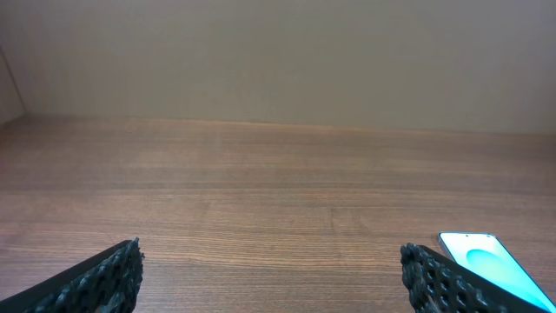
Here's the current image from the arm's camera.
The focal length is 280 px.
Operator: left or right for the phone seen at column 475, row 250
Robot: Going by the photo, right.
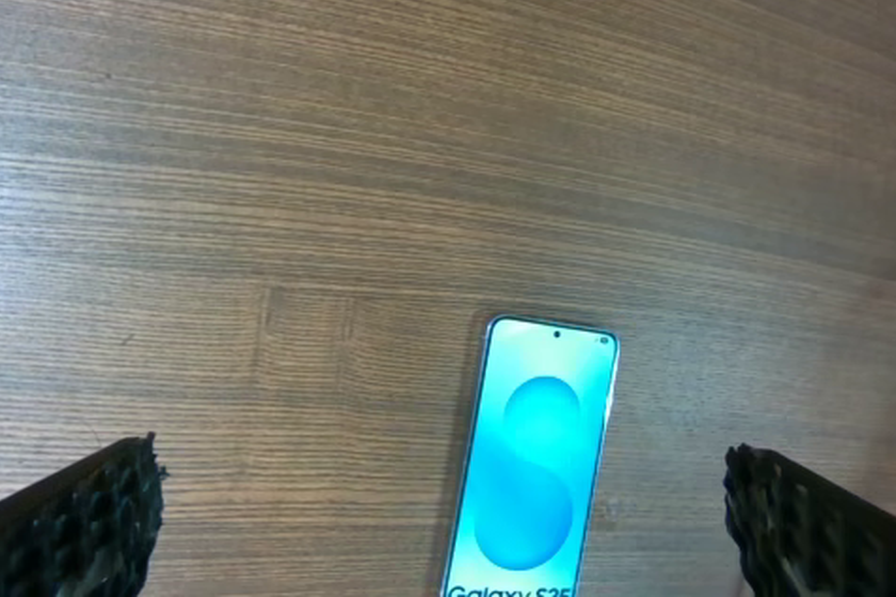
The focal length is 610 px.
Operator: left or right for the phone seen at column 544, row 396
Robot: Going by the photo, right.
